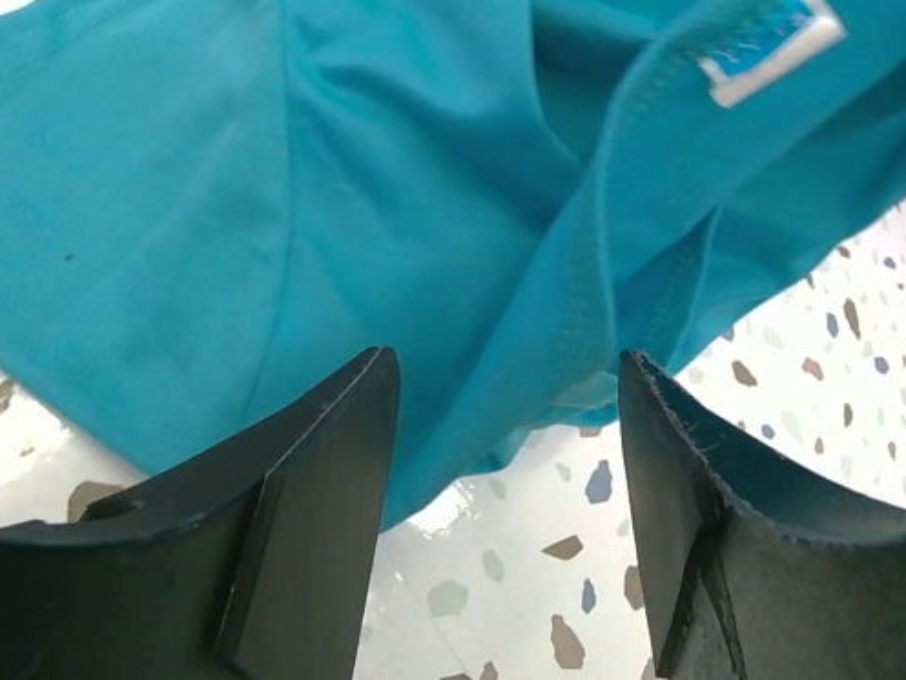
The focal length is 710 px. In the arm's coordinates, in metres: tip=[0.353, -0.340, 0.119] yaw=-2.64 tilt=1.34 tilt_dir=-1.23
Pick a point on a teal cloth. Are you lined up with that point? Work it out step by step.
Teal cloth: pixel (401, 113)
Spot straight below the gripper: (331, 444)
Gap right in the picture ≈ -0.010 m (as if seen from straight overhead; perspective puts the point's pixel right of the landing spot)
Gap up in the picture ≈ 0.091 m
Picture right, in the arm's axes = (cos(yaw), sin(yaw)) = (cos(-2.64), sin(-2.64)) = (-0.877, -0.481)
Picture up, in the arm's axes = (-sin(yaw), cos(yaw)) = (0.481, -0.877)
Move = gap right · picture right + gap up · picture up = -0.010 · (-0.877, -0.481) + 0.091 · (0.481, -0.877) = (0.053, -0.075) m
New position = tip + move = (0.353, -0.340) + (0.053, -0.075) = (0.406, -0.415) m
Length of the move = √(0.053² + (-0.075)²) = 0.092 m
Lined up (within 0.02 m)? 0.092 ≥ 0.02, so no
